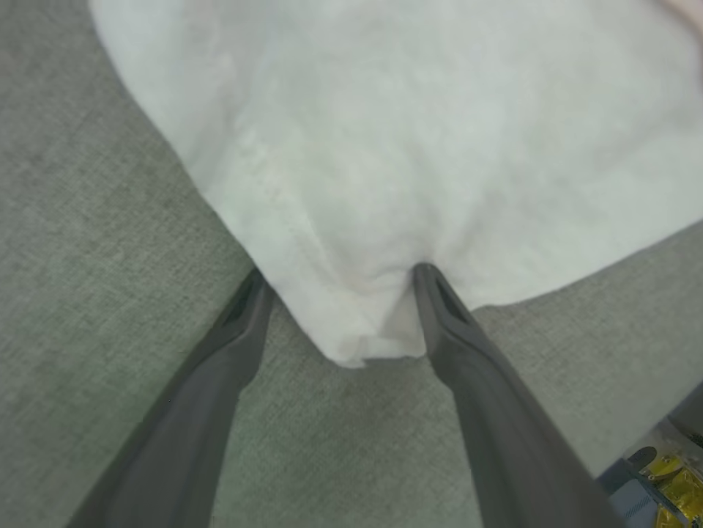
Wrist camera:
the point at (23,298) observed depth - 3 inches.
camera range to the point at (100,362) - 3 inches.
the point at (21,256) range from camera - 3 inches.
